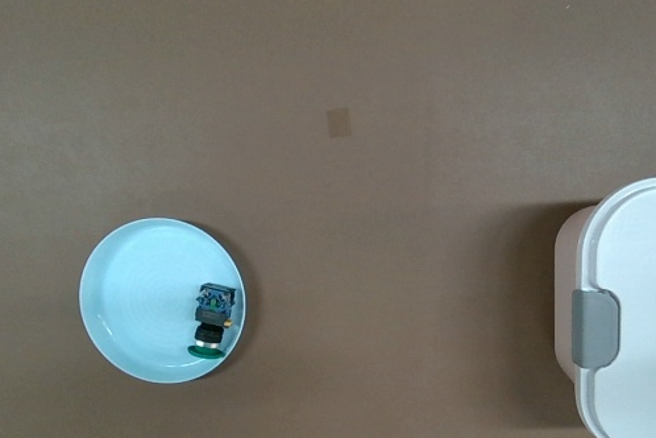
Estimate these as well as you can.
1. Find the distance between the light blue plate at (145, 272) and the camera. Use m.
0.574 m.
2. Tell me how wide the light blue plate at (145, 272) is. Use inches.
7.4 in.
